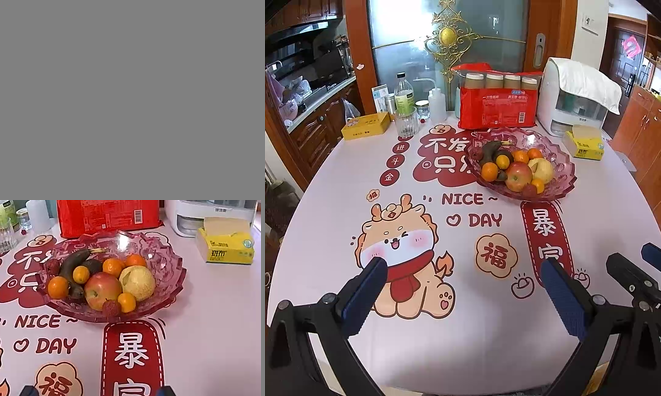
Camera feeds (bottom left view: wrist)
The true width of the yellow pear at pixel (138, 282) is 6.9 cm.
